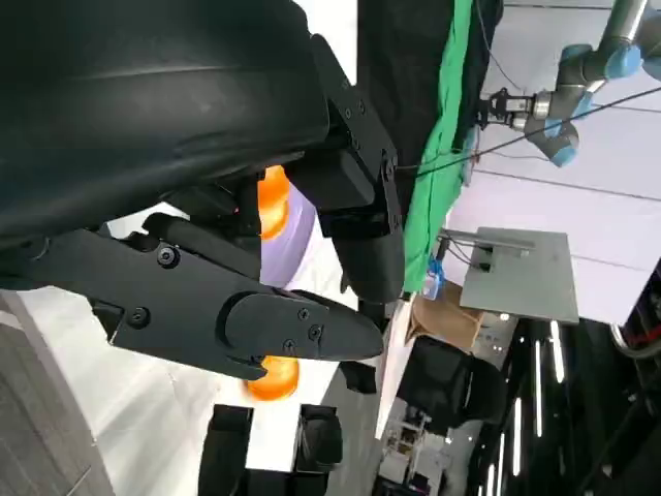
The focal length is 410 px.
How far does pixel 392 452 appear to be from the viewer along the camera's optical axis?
611.5 centimetres

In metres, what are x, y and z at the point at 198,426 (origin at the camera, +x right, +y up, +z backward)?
(-0.126, -0.162, -0.370)

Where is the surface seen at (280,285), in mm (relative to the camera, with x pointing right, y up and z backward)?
(-59, -38, -430)

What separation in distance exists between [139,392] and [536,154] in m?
2.199

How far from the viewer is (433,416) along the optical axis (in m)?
2.282

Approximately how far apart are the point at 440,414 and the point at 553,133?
1616mm

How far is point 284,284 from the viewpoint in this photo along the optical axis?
0.433m

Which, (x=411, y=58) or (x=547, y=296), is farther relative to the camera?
(x=547, y=296)

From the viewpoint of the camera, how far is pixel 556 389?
17.668ft

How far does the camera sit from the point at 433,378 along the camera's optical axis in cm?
226.2

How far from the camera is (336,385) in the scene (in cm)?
336.2

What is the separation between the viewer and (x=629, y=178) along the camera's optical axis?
1.939 meters

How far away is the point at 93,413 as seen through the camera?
0.821 feet

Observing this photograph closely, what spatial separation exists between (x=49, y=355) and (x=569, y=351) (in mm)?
6197

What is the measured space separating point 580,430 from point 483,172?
4.043 m

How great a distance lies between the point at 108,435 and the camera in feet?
0.871

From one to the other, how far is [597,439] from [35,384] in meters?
4.884

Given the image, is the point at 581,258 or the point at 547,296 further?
the point at 581,258

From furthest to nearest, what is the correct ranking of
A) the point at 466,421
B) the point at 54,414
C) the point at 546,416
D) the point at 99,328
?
the point at 546,416 → the point at 466,421 → the point at 54,414 → the point at 99,328

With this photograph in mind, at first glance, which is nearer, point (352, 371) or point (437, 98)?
point (437, 98)

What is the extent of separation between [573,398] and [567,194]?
13.004ft

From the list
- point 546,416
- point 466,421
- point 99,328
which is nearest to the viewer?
point 99,328

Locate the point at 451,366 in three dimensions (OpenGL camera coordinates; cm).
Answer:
(63.6, -64.5, -223.4)
